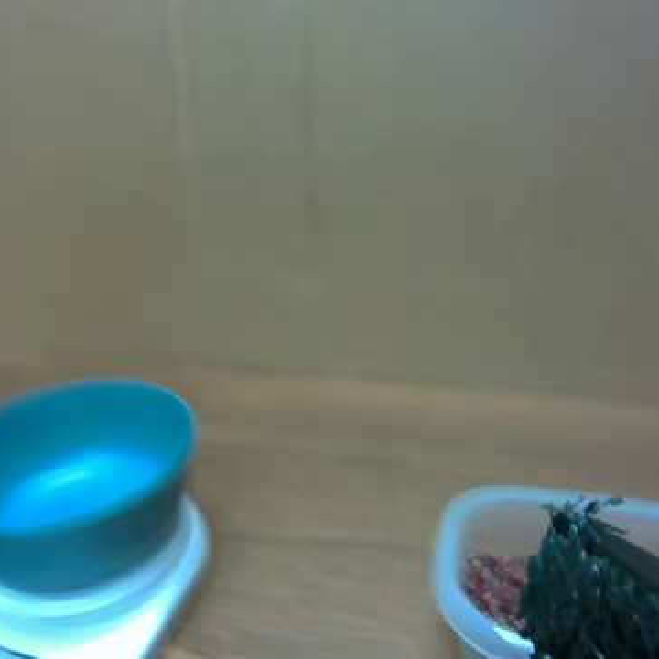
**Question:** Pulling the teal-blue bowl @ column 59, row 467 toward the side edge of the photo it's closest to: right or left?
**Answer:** left

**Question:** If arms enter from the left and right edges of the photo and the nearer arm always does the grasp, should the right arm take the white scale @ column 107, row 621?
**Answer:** no

